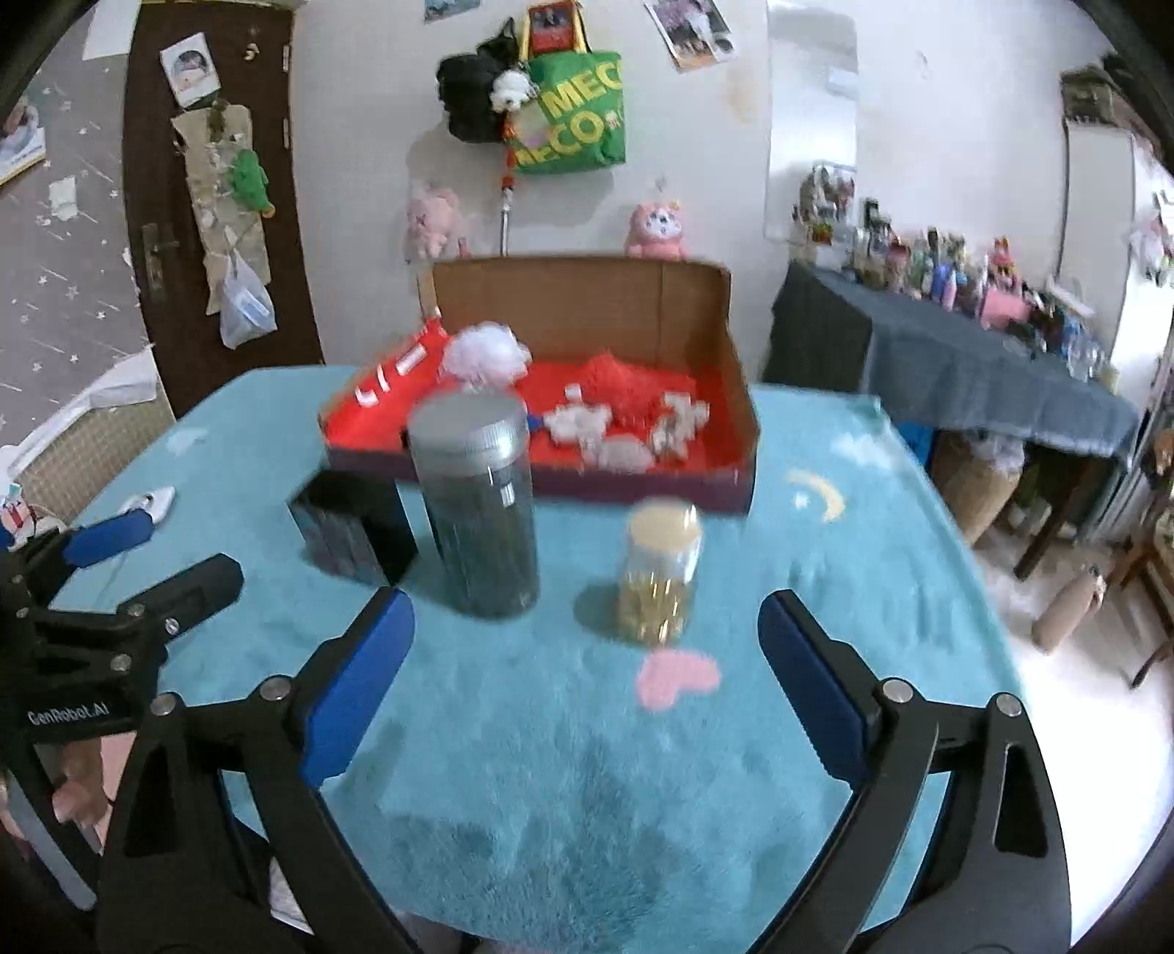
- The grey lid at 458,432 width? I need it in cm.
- Something like 5.4 centimeters.
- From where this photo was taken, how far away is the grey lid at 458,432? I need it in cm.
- 19.3 centimeters from the camera.
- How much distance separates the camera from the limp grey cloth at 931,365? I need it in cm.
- 70.0 centimeters or so.
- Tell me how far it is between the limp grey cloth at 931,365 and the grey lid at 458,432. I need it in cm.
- I get 93.1 centimeters.
